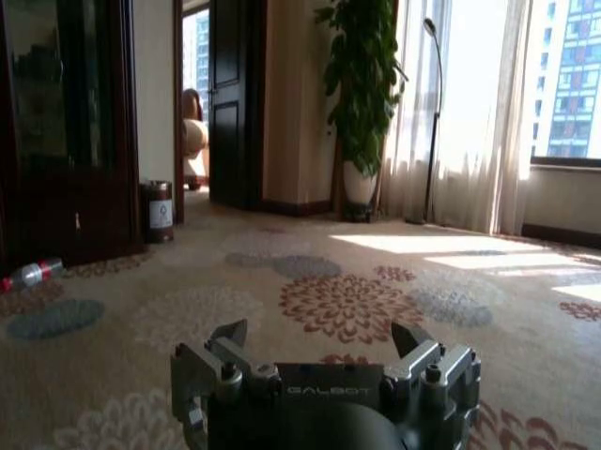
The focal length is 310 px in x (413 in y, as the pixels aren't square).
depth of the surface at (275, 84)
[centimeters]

291.5 cm.

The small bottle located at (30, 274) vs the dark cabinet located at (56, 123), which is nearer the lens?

The small bottle.

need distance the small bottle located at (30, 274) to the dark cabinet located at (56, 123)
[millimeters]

524 mm.

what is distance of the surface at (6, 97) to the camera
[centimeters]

117.5 cm.

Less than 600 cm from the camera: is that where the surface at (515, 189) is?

Yes.

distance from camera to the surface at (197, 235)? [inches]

81.8 in.

